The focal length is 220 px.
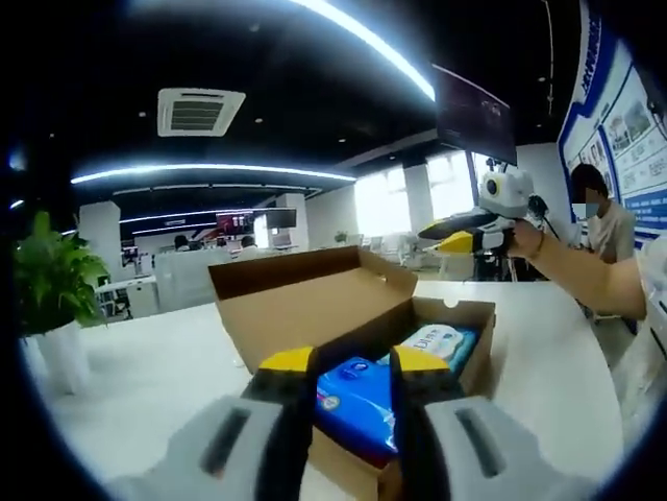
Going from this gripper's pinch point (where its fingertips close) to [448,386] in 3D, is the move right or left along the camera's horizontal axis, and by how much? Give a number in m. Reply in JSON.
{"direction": "right", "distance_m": 0.040}

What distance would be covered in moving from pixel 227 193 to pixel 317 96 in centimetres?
391.2

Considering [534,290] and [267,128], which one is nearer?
[534,290]

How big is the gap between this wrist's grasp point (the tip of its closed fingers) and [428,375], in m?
0.060

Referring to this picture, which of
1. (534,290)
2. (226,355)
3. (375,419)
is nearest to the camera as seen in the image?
(375,419)

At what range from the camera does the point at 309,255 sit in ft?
1.307

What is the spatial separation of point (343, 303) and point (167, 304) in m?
0.965

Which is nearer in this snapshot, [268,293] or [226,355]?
[268,293]

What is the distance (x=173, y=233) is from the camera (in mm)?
4464

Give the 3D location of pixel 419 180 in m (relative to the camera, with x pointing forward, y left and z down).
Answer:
(4.505, -1.557, -1.639)

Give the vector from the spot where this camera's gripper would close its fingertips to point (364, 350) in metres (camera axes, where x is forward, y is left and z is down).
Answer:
(0.160, -0.024, 0.082)

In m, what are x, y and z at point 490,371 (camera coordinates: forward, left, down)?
(0.240, -0.207, 0.171)

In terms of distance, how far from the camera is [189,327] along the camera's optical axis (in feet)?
1.691

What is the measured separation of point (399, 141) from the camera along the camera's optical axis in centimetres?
398.6

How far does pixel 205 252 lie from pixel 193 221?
204.68 inches

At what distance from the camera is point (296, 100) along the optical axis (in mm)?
2198

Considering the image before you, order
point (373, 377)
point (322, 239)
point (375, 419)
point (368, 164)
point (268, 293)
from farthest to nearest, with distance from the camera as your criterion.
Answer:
1. point (322, 239)
2. point (368, 164)
3. point (268, 293)
4. point (373, 377)
5. point (375, 419)

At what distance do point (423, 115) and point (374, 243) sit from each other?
2.603 meters

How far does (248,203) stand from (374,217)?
3.526 meters

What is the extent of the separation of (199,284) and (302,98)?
2.430 m

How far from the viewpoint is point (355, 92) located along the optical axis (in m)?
2.237

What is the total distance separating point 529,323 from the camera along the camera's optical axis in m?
0.329

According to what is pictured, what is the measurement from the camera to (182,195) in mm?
4210

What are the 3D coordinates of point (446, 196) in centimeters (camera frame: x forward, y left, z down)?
(423.0, -206.3, -121.7)

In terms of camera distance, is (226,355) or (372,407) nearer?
(372,407)

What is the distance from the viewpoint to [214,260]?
1018 mm

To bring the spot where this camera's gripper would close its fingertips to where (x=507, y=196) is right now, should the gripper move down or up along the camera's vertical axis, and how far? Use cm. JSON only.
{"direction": "up", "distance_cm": 13.2}
